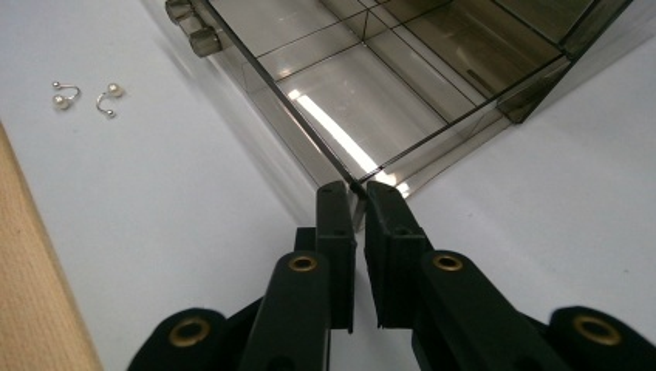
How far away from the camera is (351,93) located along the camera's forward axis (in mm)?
157

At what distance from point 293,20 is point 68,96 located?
11.1 centimetres

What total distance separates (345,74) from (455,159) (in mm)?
65

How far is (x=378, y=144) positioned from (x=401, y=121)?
18 mm

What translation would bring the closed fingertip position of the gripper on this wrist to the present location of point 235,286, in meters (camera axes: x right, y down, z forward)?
(-0.040, 0.028, 0.001)

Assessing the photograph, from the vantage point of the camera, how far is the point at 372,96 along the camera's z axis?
157 mm

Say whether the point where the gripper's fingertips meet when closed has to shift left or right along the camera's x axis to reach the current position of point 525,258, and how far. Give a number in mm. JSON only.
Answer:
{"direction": "right", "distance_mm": 65}

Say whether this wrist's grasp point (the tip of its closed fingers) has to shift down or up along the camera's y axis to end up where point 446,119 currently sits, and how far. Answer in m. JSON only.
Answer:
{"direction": "up", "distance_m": 0.037}

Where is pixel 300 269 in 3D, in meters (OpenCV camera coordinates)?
(-0.005, 0.016, 0.065)

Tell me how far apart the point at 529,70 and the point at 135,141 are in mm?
167

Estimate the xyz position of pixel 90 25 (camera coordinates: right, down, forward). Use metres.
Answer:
(-0.118, -0.080, 0.166)

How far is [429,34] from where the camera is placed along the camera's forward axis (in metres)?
0.175

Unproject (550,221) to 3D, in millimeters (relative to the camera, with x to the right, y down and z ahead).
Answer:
(88, 15, 133)

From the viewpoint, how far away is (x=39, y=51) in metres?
0.155

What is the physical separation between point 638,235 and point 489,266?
0.216 feet

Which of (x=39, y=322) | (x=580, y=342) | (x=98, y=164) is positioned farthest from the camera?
(x=98, y=164)

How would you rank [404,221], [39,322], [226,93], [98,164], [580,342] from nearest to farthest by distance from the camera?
[580,342] < [404,221] < [39,322] < [98,164] < [226,93]

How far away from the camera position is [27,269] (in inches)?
4.54

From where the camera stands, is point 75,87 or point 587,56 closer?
point 587,56

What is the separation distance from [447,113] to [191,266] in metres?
0.127

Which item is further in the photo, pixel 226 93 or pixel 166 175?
pixel 226 93

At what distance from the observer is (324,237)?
71 millimetres

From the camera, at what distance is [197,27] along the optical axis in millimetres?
145

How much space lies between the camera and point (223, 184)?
13.0 centimetres

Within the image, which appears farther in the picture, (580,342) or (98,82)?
(98,82)

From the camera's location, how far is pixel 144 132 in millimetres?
139

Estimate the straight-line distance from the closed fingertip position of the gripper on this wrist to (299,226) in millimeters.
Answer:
24
